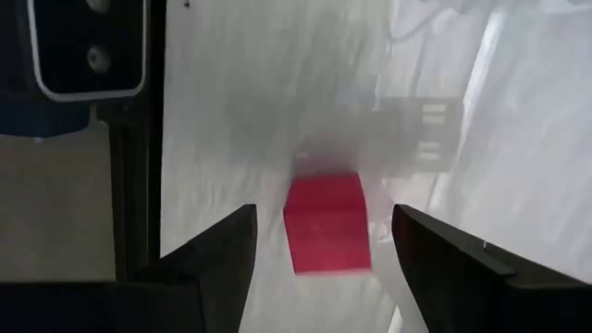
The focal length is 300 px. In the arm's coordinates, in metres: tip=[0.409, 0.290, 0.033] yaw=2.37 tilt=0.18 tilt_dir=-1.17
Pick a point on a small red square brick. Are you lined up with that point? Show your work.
Small red square brick: pixel (326, 222)
Spot straight below the gripper: (324, 217)
Gap right in the image ≈ 0.001 m
Gap up in the image ≈ -0.001 m
Image right, in the arm's axes = (cos(yaw), sin(yaw)) = (cos(2.37), sin(2.37)) = (-0.717, 0.697)
Image up, in the arm's axes = (-sin(yaw), cos(yaw)) = (-0.697, -0.717)
Move = gap right × image right + gap up × image up = 0.001 × (-0.717, 0.697) + (-0.001) × (-0.697, -0.717) = (0.000, 0.001) m
New position = tip + move = (0.409, 0.290) + (0.000, 0.001) = (0.409, 0.291) m
Distance to move = √(0.000² + 0.001²) = 0.001 m
Lined up (within 0.02 m)? 0.001 < 0.02, so yes
